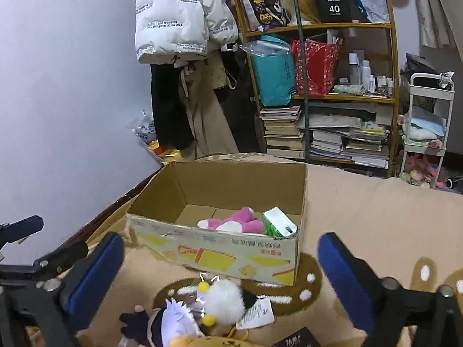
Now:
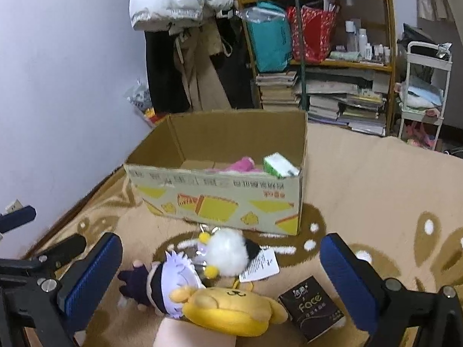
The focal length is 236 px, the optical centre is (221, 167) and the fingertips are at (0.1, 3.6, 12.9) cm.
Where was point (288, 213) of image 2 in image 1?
[285, 267]
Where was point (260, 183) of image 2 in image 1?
[257, 242]
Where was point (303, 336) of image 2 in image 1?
out of view
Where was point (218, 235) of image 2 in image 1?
[217, 286]
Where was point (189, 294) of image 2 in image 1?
[186, 343]
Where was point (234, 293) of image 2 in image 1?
[230, 343]
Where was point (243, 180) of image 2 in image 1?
[241, 239]
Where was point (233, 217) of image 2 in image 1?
[232, 268]
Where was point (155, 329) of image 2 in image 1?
out of view
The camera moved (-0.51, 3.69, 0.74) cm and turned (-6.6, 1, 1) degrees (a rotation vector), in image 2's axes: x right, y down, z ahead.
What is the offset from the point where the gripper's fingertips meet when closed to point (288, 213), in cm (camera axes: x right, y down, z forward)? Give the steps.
In image 1: (285, 267)
Lens distortion: too large to triangulate
Depth ≈ 27.2 cm
Right of the camera ≈ 8.1 cm
Down from the camera ≈ 5.5 cm
From the fingertips = (right, down, depth) − fingertips = (8.1, 5.5, 27.2) − (0.1, 3.6, 12.9) = (8.0, 1.9, 14.3) cm
Would closing now pinch that exact spot? no
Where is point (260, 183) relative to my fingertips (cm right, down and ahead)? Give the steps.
In image 1: (257, 242)
Lens distortion: too large to triangulate
Depth ≈ 25.0 cm
Right of the camera = (x − centre x) × depth ÷ focal length = (260 − 221) × 25.0 ÷ 236 = 4.1 cm
Down from the camera = (y − centre y) × depth ÷ focal length = (183 − 167) × 25.0 ÷ 236 = 1.7 cm
From the fingertips = (right, down, depth) − fingertips = (4.1, 1.7, 25.0) − (0.1, 3.6, 12.9) = (4.0, -1.9, 12.1) cm
Would closing now pinch that exact spot? no
